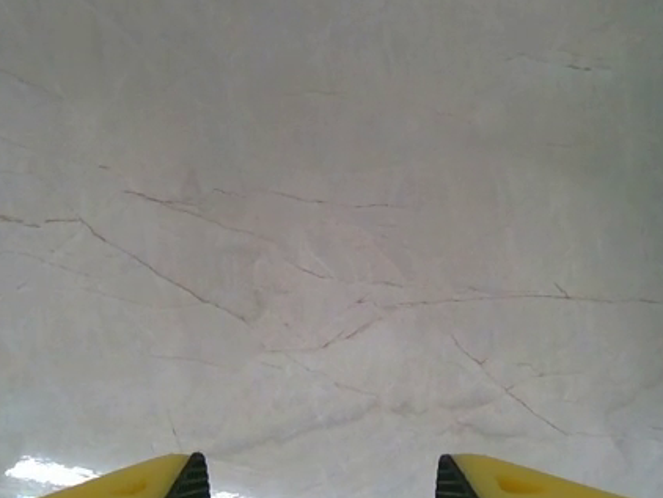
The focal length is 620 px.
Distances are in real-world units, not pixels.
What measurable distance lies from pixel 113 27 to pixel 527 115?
0.137m

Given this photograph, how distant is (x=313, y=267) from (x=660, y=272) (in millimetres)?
131

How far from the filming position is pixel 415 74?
203 mm

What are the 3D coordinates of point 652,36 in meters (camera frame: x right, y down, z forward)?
(0.114, -0.075, 0.220)

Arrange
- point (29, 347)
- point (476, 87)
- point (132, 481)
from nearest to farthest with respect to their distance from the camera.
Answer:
point (132, 481) < point (29, 347) < point (476, 87)

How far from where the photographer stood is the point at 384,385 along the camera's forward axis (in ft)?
0.692

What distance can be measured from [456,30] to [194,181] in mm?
99

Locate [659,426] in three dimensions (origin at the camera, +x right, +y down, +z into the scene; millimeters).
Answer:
(125, 68, 236)

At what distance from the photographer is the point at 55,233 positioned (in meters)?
0.184

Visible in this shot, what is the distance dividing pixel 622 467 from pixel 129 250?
19.7 centimetres

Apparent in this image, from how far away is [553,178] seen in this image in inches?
8.55

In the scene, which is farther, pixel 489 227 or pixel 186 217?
pixel 489 227

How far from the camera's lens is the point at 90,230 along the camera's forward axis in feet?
0.611

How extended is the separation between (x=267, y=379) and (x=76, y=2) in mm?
130

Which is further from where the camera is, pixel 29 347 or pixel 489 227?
pixel 489 227

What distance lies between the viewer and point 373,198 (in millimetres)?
204

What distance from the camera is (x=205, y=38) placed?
0.617 ft

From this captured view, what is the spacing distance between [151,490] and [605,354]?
0.644ft

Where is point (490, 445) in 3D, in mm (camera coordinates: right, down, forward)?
(57, 71, 222)

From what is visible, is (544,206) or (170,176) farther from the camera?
(544,206)

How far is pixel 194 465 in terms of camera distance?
84 mm

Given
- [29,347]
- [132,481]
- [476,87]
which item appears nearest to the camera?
[132,481]

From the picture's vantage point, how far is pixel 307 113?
19.7 centimetres
